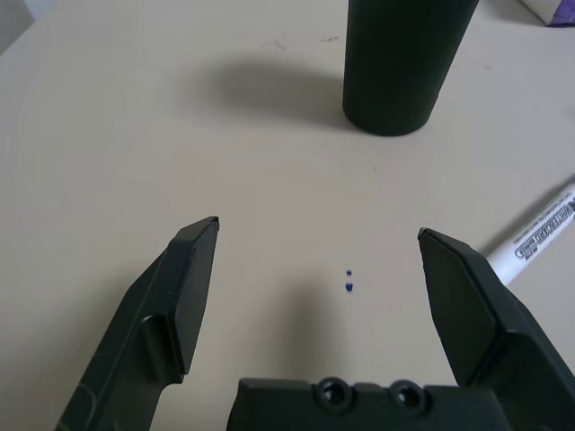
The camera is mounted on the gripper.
Prompt: For pixel (473, 24) and pixel (400, 19), which is farther from the camera?
Response: pixel (473, 24)

Prompt: For pixel (525, 263) and pixel (565, 36), which is farther from the camera?
Response: pixel (565, 36)

Prompt: For pixel (523, 259) and pixel (342, 62), which is farther from the camera?
Response: pixel (342, 62)

Prompt: Please estimate how far pixel (473, 24) lies from pixel (525, 263).
Response: about 0.275 metres

Prompt: Depth of pixel (200, 394) from the viewer?
Response: about 0.149 metres

Prompt: What's the as-the-crow-flies distance from pixel (200, 394) to pixel (400, 19)?
Response: about 0.202 metres

